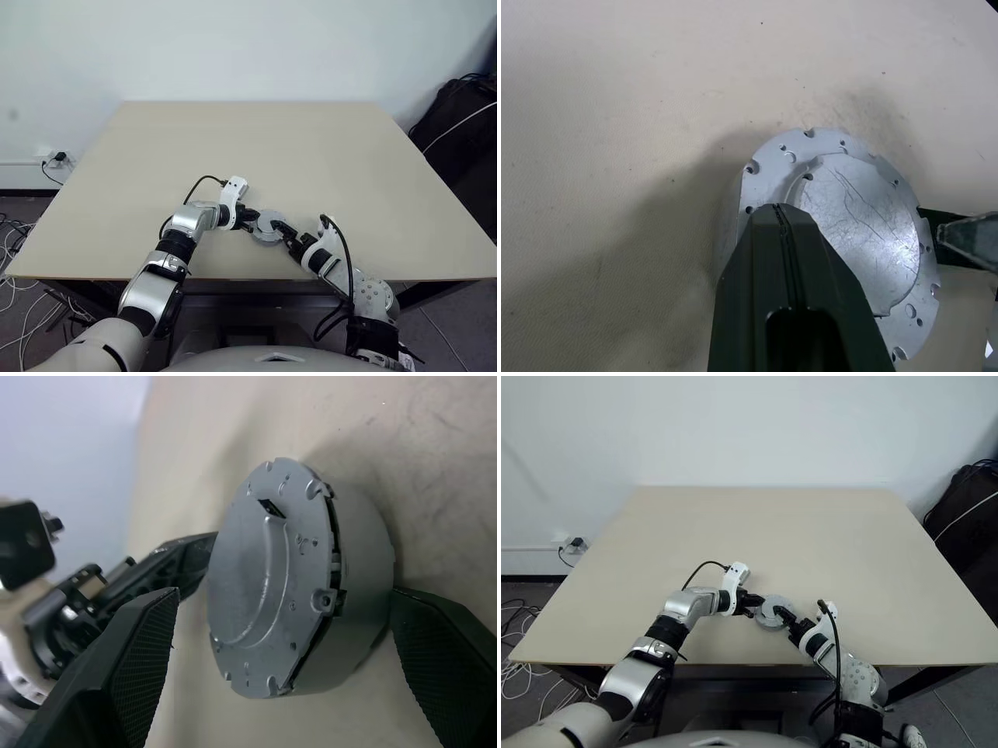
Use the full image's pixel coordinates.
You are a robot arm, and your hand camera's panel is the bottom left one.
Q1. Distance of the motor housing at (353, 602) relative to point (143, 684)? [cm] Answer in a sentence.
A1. The segment joining point (143, 684) and the motor housing at (353, 602) has a length of 5.8 centimeters.

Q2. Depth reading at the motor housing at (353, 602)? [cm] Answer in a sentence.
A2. The distance from the camera to the motor housing at (353, 602) is 8.3 centimeters.

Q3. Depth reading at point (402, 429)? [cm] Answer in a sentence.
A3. The range from the camera to point (402, 429) is 10.6 centimeters.

